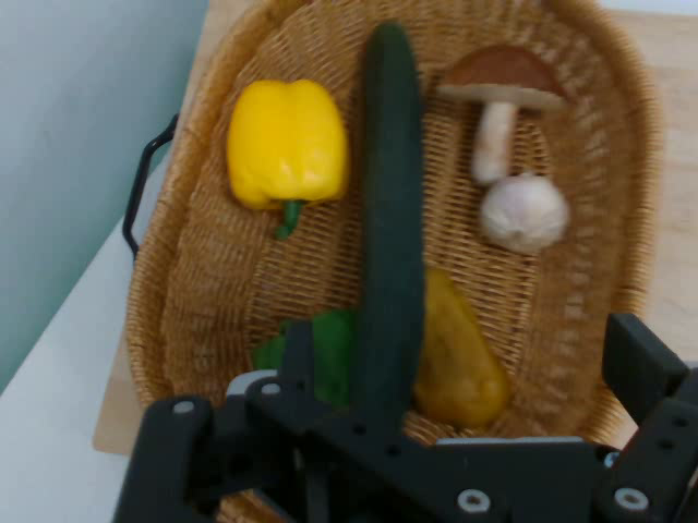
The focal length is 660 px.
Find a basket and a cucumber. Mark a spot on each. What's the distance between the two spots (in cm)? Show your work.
Basket: at (216, 283), depth: about 42.1 cm
Cucumber: at (390, 315), depth: about 32.4 cm
Difference across the image: about 10.6 cm
Depth difference = 42.1 - 32.4 = 9.7 cm
Distance = sqrt(difference across the image^2 + depth difference^2) = sqrt(10.6^2 + 9.7^2) = 14.4 cm
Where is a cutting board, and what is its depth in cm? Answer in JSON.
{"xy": [668, 38], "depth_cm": 45.8}
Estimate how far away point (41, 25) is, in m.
0.506
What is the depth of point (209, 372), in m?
0.404
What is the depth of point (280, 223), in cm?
44.1
